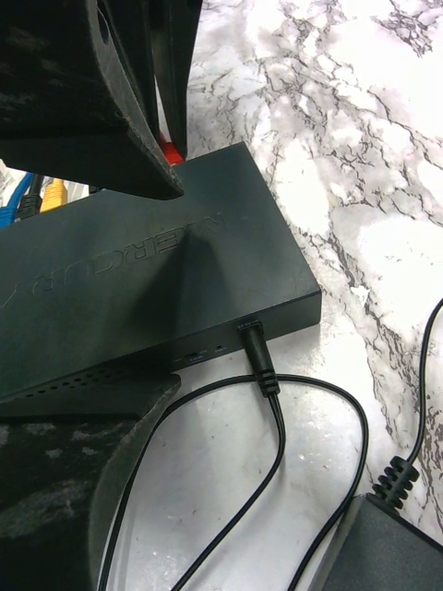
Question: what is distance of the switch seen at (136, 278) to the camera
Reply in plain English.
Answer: 15.2 centimetres or so.

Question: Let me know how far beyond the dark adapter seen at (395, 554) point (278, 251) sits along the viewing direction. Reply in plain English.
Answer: by 6.2 centimetres

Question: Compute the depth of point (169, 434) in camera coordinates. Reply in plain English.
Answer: Close to 14.0 centimetres.

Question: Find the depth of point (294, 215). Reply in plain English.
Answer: Point (294, 215) sits about 18.5 centimetres away.

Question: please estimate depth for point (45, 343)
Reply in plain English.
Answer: Point (45, 343) sits about 14.5 centimetres away.

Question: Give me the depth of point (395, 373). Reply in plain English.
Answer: It's roughly 13.4 centimetres from the lens.

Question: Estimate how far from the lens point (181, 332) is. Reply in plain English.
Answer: It's roughly 13.5 centimetres from the lens.

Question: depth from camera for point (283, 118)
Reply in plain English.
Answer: Roughly 23.1 centimetres.

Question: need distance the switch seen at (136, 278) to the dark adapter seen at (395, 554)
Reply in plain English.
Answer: Straight line: 12.3 centimetres.

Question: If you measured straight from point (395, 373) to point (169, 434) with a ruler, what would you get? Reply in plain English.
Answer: Looks like 8.9 centimetres.

